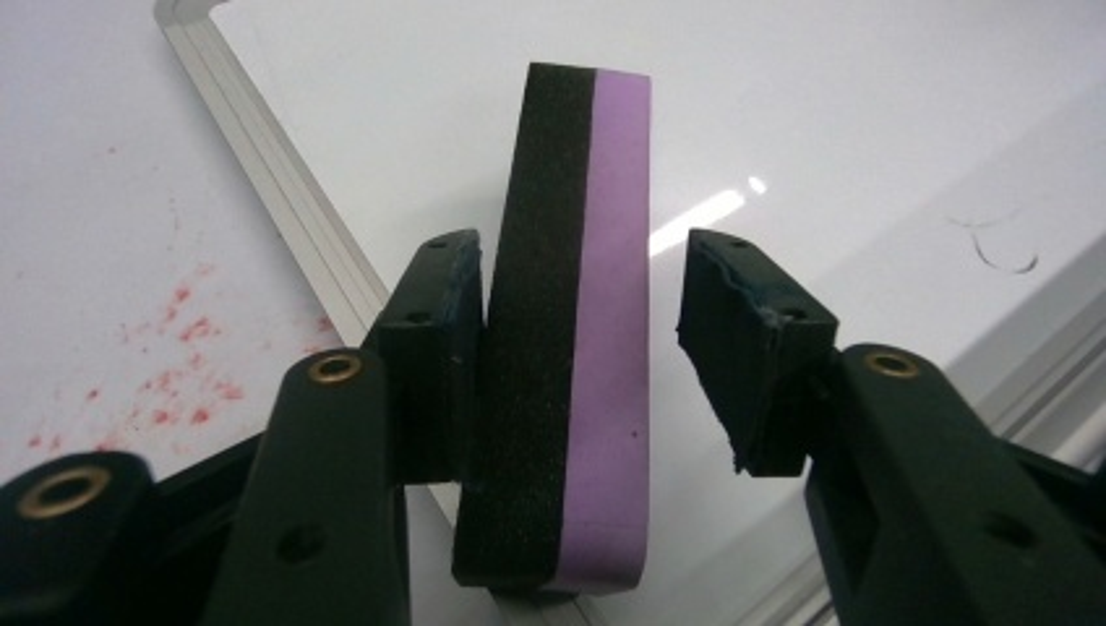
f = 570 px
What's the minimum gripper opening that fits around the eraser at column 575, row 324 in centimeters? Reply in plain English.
Width-wise, the eraser at column 575, row 324 comes in at 3.0 cm.
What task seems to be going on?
Possibly wiping a whiteboard
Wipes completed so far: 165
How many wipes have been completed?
165 wipes
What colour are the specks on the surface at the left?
Red
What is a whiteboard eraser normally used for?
It is used to wipe dry marker off a whiteboard.
